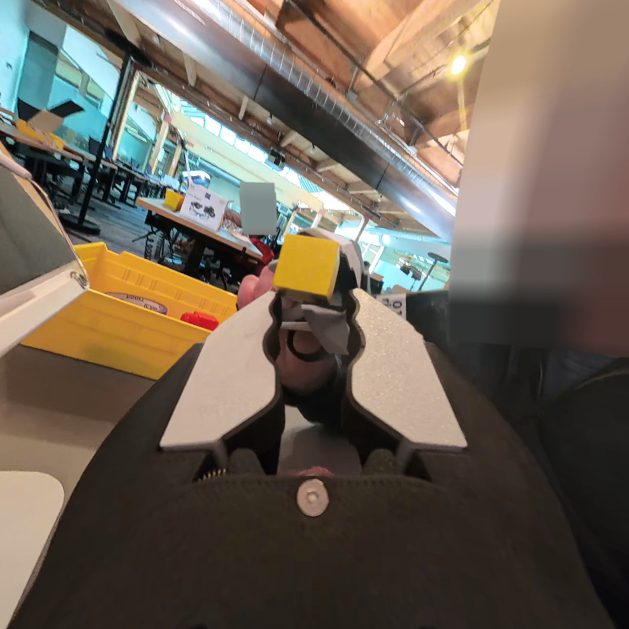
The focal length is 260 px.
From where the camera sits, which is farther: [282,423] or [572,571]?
[282,423]

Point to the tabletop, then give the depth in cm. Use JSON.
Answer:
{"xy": [51, 401], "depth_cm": 27.1}

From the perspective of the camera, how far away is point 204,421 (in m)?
0.066

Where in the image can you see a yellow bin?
(136, 306)

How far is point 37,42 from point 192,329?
8.303 meters

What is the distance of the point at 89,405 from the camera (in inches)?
11.26

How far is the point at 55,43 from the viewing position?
487.8cm

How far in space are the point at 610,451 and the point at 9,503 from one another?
1.611 feet

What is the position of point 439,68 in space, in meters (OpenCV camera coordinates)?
(1.425, -2.792, 3.001)

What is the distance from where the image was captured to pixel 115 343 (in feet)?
1.098

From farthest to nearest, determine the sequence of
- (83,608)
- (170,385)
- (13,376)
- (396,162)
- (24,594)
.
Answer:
(396,162) → (13,376) → (24,594) → (170,385) → (83,608)

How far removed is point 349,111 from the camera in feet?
11.233

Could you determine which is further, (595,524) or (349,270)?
(595,524)

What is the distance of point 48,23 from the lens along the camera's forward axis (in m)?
4.738

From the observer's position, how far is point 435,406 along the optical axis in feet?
0.229

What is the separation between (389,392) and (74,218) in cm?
417.0

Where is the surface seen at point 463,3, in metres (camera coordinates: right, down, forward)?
(1.119, -2.340, 1.987)

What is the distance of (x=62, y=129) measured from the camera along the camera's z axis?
4.222m

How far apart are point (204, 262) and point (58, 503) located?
354.4cm
